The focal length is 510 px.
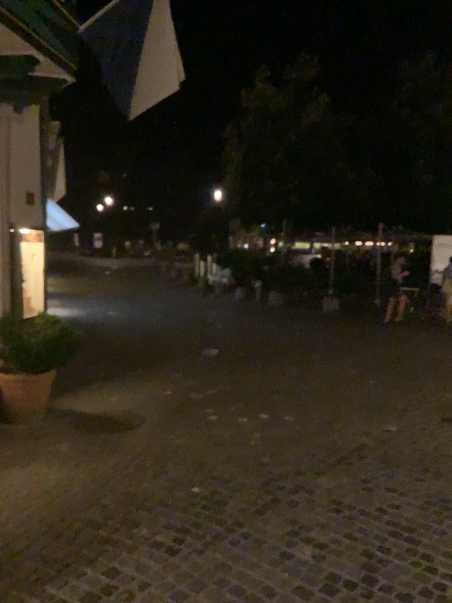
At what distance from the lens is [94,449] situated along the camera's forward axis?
4188 millimetres

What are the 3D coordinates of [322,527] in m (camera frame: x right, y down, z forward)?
(0.59, 1.40, 3.06)

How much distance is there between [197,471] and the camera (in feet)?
12.5

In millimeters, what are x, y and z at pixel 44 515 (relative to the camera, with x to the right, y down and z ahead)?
(-1105, 1353, 3113)

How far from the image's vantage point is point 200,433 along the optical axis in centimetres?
464

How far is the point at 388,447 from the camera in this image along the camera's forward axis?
441cm

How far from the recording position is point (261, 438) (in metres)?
4.54

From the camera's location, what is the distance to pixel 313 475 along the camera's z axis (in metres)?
3.79

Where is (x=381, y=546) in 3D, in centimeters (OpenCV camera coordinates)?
(89, 143, 288)

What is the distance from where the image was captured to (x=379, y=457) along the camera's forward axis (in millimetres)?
4188

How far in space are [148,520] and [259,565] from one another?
2.53ft

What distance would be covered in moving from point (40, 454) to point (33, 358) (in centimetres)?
97

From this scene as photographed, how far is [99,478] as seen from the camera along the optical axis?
3656mm

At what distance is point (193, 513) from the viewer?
3.17 m
